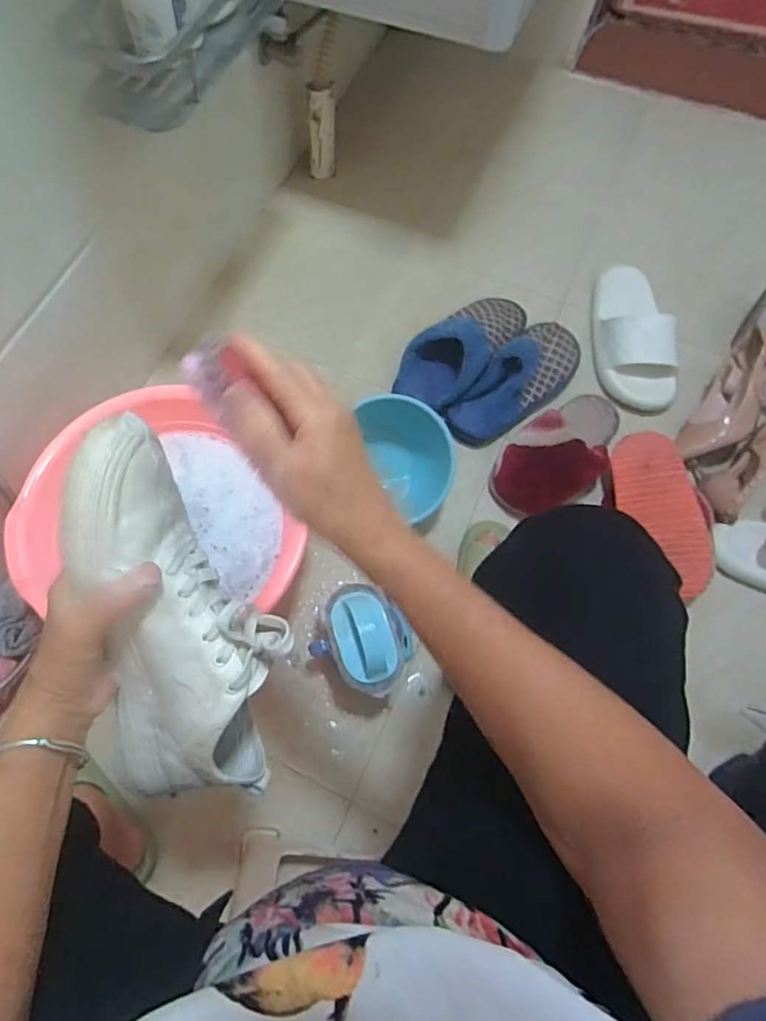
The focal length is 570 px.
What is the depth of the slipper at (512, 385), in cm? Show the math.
Edges: (450, 430), (575, 338)
True size across the line of sight ≈ 24.7 cm
Size in pixels = √((575 − 450)² + (430 − 338)²) = 155 px
Distance = focal length × true size ÷ size in pixels = 570 × 24.7 ÷ 155 = 90.8 cm
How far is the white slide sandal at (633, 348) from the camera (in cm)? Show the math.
Edges: (629, 266), (638, 413)
True size across the line of sight ≈ 23.8 cm
Size in pixels = √((638 − 629)² + (413 − 266)²) = 147 px
Distance = focal length × true size ÷ size in pixels = 570 × 23.8 ÷ 147 = 92.3 cm
